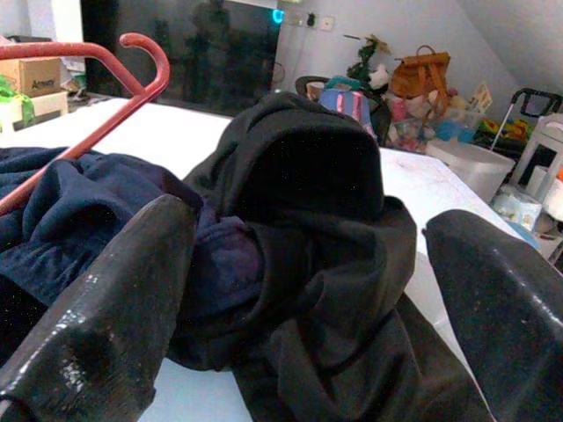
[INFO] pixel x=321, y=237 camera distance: 23 cm
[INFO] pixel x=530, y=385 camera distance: 6 cm
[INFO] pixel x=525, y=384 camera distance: 6 cm
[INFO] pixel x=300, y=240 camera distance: 22 cm
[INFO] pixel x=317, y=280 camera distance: 20 cm
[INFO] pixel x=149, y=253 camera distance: 7 cm
